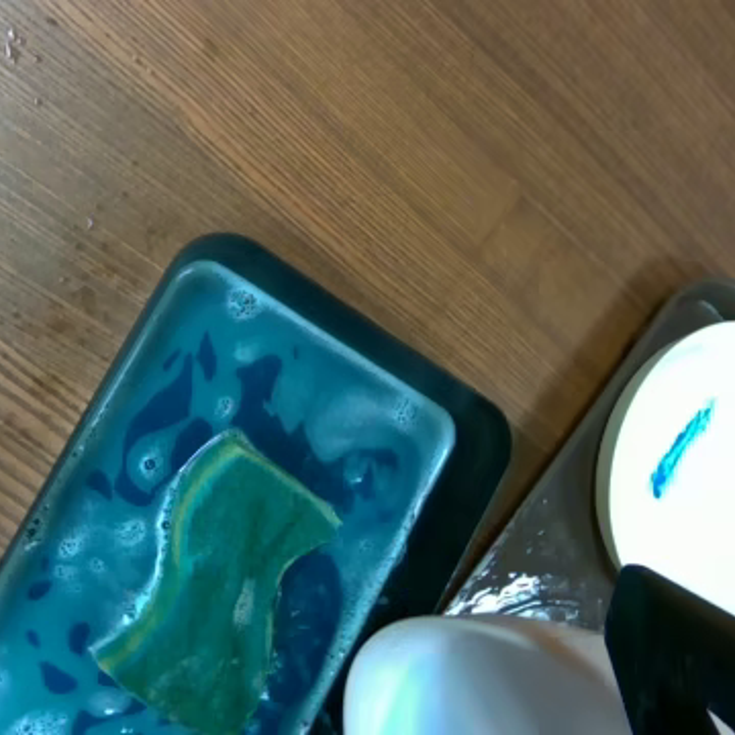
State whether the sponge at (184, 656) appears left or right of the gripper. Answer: left
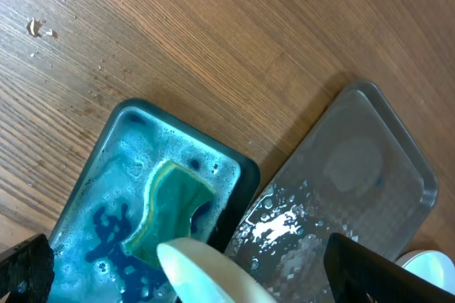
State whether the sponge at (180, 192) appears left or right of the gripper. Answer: left
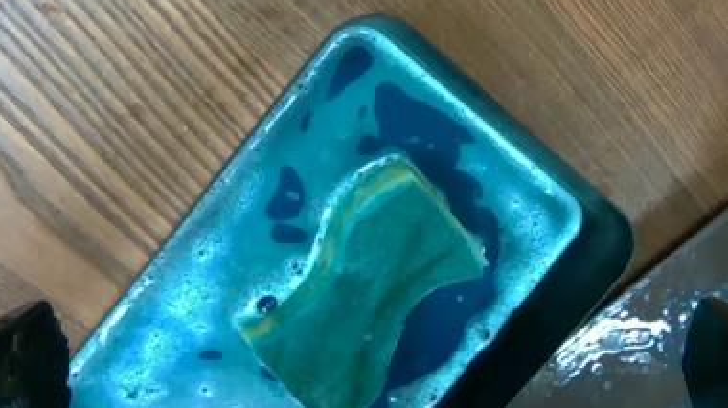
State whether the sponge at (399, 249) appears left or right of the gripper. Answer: right
